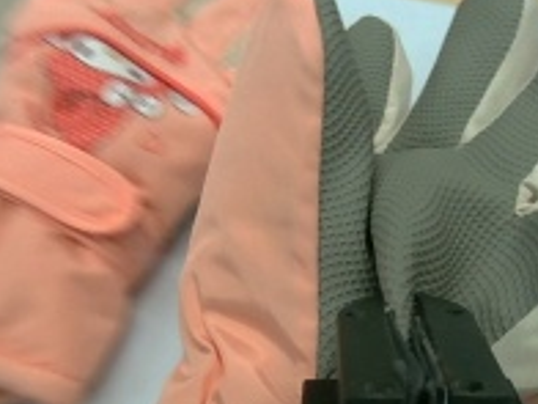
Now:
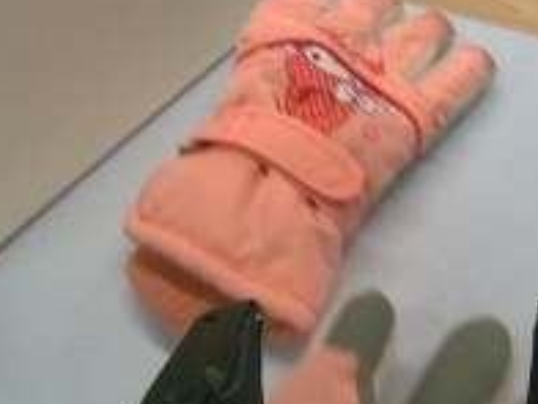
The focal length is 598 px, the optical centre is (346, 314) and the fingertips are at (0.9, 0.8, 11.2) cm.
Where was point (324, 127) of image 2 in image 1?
[91, 140]
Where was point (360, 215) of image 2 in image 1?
[154, 244]
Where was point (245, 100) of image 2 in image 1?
out of view
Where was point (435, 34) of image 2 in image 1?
[260, 4]
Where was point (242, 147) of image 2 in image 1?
out of view
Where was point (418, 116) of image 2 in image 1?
[221, 113]
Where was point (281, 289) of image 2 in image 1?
[26, 358]
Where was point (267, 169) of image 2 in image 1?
[10, 203]
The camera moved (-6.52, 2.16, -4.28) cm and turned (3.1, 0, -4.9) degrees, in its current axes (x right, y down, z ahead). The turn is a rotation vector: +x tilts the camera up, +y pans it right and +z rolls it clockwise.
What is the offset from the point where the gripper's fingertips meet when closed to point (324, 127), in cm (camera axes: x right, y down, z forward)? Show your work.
In image 1: (91, 140)
Lens distortion: small
With the camera's turn undone = (91, 140) rotated by (-3.1, 0, 4.9) degrees = (109, 154)
Parallax in x = 109 - 324 = -215 px
Pixels from centre = 109 - 346 = -237 px
Depth = (focal length × move right - pixels from centre × move ahead) / parallax = (598 × (-6.52) - (-237) × (-4.28)) / (-215) = (-3898.96 - 1014.36) / (-215) = -4913.32 / (-215) = 22.9 cm
Right of the camera = (x - centre x) × depth / focal length = (324 - 346) × 22.9 / 598 = -0.8 cm
Down from the camera = (y - centre y) × depth / focal length = (127 - 314) × 22.9 / 598 = -7.2 cm
From the fingertips = (right, down, depth) - fingertips = (-0.8, -7.2, 22.9) - (0.9, 0.8, 11.2) = (-1.7, -8.0, 11.7) cm
Between the fingers? no
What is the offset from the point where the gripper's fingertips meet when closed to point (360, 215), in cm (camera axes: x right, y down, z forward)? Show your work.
In image 1: (154, 244)
Lens distortion: small
With the camera's turn undone = (154, 244) rotated by (-3.1, 0, 4.9) degrees = (160, 261)
Parallax in x = 160 - 360 = -200 px
Pixels from centre = 160 - 346 = -186 px
Depth = (focal length × move right - pixels from centre × move ahead) / parallax = (598 × (-6.52) - (-186) × (-4.28)) / (-200) = (-3898.96 - 796.08) / (-200) = -4695.04 / (-200) = 23.5 cm
Right of the camera = (x - centre x) × depth / focal length = (360 - 346) × 23.5 / 598 = 0.6 cm
Down from the camera = (y - centre y) × depth / focal length = (215 - 314) × 23.5 / 598 = -3.9 cm
From the fingertips = (right, down, depth) - fingertips = (0.6, -3.9, 23.5) - (0.9, 0.8, 11.2) = (-0.3, -4.7, 12.3) cm
Between the fingers? no
